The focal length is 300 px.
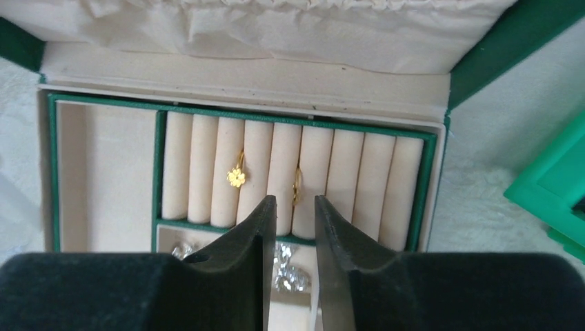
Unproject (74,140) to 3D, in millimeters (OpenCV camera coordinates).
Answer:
(-137, -18, 181)

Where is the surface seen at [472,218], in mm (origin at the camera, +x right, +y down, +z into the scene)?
(123, 34, 210)

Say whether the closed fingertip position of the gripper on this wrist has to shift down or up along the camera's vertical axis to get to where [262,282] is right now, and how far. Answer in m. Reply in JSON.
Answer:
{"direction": "down", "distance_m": 0.020}

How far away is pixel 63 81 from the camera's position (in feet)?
0.544

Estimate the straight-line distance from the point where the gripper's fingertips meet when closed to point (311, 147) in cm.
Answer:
3.1

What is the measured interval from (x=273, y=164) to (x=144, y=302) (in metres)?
0.134

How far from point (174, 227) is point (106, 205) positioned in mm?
59

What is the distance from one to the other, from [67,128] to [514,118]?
28.2 centimetres

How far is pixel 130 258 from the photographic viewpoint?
0.111ft

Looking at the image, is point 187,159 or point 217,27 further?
point 187,159

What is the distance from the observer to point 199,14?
112 mm

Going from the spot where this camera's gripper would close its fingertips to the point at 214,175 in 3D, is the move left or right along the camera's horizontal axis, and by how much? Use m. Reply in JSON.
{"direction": "left", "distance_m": 0.045}

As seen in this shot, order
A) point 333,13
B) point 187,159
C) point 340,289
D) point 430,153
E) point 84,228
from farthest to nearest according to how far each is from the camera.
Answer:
point 84,228, point 187,159, point 430,153, point 333,13, point 340,289

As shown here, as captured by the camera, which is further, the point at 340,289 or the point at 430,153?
the point at 430,153

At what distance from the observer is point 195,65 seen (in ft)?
0.515

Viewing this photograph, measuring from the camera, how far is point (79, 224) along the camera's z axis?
192mm

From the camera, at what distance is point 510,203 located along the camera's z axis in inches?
8.09

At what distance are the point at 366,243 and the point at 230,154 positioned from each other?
0.336ft

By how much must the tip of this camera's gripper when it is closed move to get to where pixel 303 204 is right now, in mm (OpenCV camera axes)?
(5, 4, 16)

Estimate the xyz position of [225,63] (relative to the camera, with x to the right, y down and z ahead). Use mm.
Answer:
(-38, -56, 155)

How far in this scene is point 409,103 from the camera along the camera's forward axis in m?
0.147

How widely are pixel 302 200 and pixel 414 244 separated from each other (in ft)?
0.210

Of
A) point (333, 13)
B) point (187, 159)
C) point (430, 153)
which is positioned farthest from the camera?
point (187, 159)

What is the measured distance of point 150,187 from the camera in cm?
18.7

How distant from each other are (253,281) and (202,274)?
38 millimetres

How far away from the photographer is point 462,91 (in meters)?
0.133

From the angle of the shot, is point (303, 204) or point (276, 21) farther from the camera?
point (303, 204)
